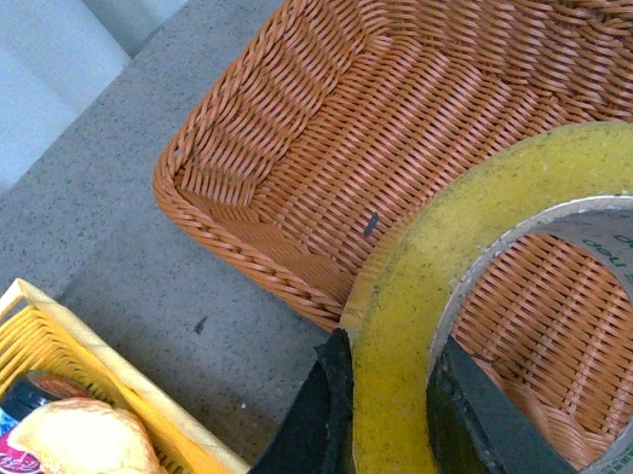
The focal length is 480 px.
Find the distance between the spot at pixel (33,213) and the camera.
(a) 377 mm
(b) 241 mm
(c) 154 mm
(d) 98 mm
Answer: a
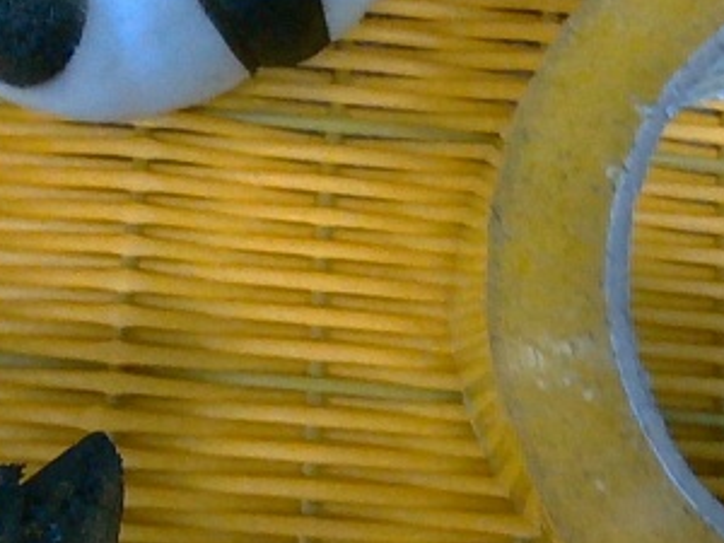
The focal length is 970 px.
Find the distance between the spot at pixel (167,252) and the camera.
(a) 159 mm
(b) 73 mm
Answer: a
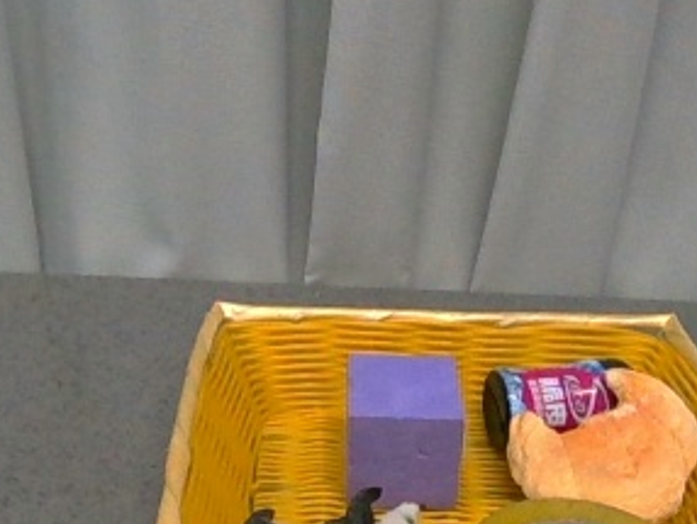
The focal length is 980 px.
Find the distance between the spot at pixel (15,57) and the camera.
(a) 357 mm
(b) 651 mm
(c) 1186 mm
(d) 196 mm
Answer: b
